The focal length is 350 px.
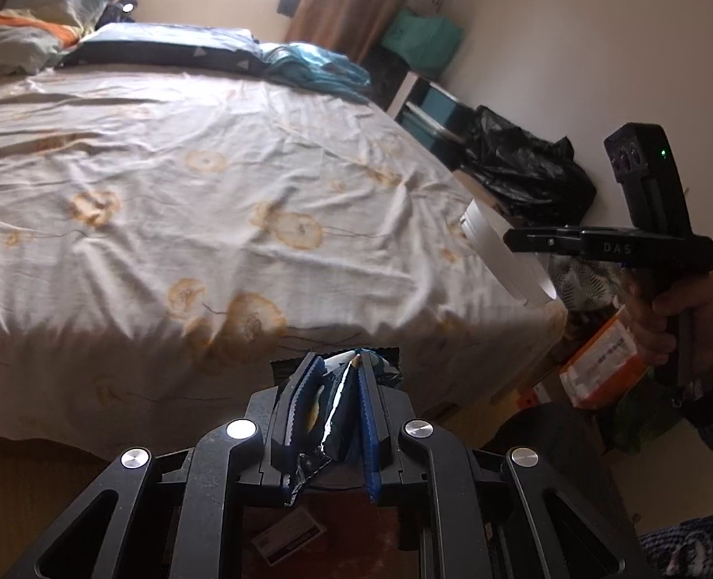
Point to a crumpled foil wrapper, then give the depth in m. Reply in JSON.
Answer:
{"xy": [340, 423], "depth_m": 0.093}

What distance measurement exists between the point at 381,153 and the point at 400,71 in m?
1.54

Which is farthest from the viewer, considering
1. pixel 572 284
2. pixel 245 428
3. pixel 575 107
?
pixel 575 107

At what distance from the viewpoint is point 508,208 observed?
1463 mm

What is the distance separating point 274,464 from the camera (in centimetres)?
7.0

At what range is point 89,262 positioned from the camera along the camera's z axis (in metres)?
0.25

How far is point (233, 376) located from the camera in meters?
0.29

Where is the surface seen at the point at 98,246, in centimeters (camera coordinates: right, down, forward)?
(-25.0, -4.2, 26.6)

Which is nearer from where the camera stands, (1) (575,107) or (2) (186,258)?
(2) (186,258)

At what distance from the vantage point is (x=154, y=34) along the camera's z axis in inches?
29.98

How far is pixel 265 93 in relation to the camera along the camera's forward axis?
2.588 ft

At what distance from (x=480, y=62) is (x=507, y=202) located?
0.97 m

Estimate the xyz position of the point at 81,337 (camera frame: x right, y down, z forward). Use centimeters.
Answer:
(-21.7, 4.0, 20.9)

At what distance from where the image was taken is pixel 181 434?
326 millimetres

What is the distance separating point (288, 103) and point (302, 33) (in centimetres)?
152.8

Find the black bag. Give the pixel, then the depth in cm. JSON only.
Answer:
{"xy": [527, 171], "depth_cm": 135.9}

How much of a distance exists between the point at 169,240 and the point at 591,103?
1694mm

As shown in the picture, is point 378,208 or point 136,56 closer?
point 378,208

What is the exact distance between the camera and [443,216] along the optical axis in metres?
0.62
